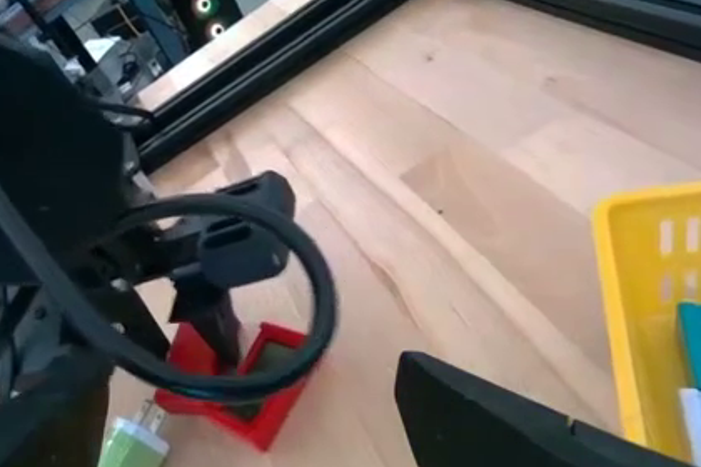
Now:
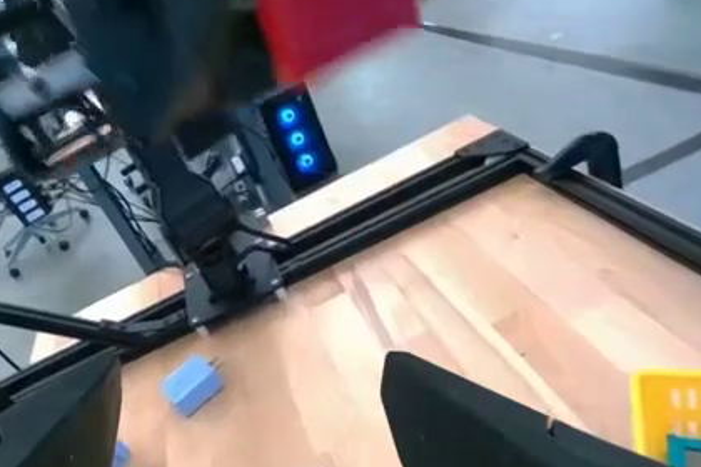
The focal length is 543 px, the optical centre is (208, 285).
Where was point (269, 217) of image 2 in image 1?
[141, 91]
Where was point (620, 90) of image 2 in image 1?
out of view
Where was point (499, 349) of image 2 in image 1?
[409, 209]
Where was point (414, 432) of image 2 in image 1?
on the gripper
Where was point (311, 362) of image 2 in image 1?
hidden
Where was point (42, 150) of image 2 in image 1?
moved
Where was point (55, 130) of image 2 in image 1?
moved
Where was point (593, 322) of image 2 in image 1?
[536, 151]
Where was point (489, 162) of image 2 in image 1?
out of view
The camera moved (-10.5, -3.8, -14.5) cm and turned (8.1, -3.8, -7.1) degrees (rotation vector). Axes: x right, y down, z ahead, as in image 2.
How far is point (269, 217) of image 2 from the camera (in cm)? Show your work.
Match in image 1: (141, 91)
Lens distortion: small
Corrected for the turn = (141, 91) rotated by (-8.1, 3.8, 7.1) degrees = (198, 170)
Shift in x = 198 − 269 = -71 px
Pixels from centre = 198 − 208 = -10 px
Depth = (focal length × move right − pixels from centre × move ahead) ÷ shift = (543 × (-10.5) − (-10) × (-14.5)) ÷ (-71) = (-5701.5 − 145) ÷ (-71) = -5846.5 ÷ (-71) = 82.3 cm
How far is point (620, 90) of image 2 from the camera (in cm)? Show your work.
Match in image 1: out of view, so can't triangulate
Estimated depth ≈ 208.0 cm
